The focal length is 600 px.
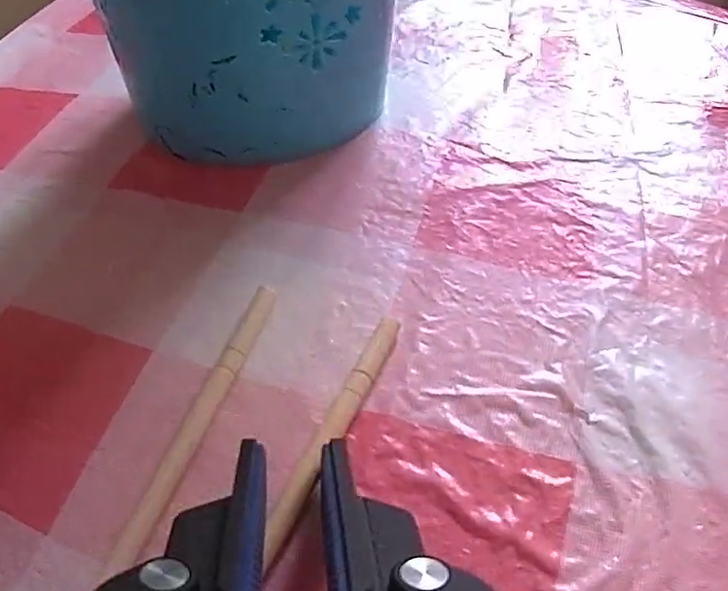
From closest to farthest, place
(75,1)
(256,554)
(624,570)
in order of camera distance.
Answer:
(256,554) → (624,570) → (75,1)

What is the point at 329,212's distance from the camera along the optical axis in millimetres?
188

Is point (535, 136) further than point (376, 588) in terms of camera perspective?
Yes

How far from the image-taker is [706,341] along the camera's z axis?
0.153m

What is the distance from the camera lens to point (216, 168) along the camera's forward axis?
0.204 meters

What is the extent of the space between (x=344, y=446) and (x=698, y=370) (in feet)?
0.334

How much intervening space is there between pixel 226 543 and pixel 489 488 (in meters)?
0.065

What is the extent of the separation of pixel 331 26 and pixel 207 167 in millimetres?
67

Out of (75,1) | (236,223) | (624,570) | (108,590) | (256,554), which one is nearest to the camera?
(108,590)

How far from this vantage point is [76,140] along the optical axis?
8.57 inches

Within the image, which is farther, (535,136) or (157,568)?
(535,136)

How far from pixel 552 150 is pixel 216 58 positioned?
123 millimetres

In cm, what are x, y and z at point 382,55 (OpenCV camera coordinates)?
(0.8, -8.5, 20.0)

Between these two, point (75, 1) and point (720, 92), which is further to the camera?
point (75, 1)

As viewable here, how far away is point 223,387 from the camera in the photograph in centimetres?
14.5

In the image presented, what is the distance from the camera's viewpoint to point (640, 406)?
140 mm

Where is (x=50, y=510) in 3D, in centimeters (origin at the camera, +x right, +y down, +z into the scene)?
(-7.3, 5.1, 12.0)

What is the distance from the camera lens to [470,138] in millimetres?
213

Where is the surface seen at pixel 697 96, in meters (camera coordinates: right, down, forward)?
(0.160, -0.094, 0.240)

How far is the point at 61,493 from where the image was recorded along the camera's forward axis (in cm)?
12.3

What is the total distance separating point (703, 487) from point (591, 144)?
0.135 meters

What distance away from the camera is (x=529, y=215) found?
18.6 cm

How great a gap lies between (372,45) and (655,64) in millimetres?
161
